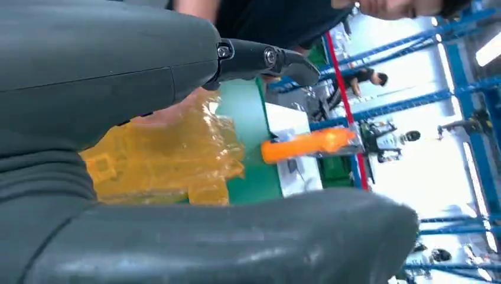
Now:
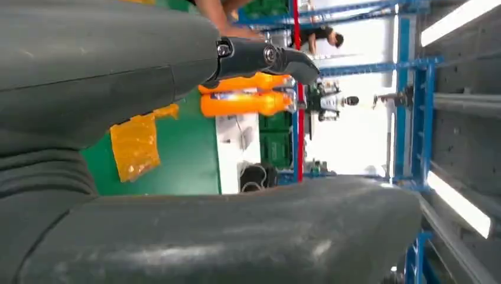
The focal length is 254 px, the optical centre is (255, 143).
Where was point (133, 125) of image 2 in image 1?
[208, 188]
